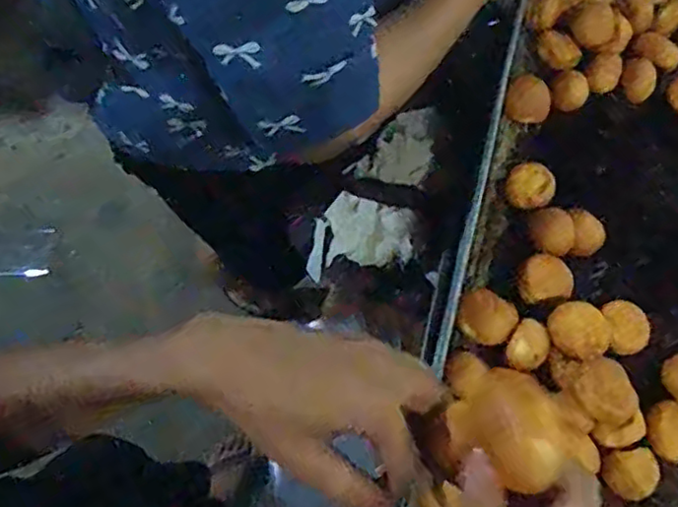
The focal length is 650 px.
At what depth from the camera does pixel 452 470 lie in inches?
13.92

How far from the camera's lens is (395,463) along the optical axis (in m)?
0.361

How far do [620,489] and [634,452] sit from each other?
0.106 feet

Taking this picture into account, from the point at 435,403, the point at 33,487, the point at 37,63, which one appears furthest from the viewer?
the point at 37,63

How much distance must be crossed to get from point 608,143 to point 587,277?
0.583 feet

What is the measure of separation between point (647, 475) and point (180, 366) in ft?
1.311

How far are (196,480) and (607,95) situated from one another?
603mm

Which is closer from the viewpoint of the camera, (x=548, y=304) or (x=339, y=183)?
(x=548, y=304)

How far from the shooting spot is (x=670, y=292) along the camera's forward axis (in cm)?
64.8

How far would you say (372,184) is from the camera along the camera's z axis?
0.726m

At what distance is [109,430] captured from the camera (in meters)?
0.354

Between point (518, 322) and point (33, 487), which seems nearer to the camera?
point (33, 487)

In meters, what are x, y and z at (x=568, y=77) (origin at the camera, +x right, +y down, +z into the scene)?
(0.256, -0.197, 0.706)

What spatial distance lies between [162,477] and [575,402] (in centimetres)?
36.2

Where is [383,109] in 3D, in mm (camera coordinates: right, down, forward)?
(41, -131, 580)

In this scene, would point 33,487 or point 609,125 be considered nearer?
point 33,487

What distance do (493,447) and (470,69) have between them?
0.572m

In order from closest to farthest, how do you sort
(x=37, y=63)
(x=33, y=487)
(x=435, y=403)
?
(x=33, y=487) → (x=435, y=403) → (x=37, y=63)

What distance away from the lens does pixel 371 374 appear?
37.0 cm

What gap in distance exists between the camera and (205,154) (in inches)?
29.64

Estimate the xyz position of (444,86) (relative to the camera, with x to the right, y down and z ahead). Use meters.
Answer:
(0.134, -0.212, 0.804)

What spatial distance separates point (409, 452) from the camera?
0.362 metres

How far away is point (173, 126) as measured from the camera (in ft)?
2.362
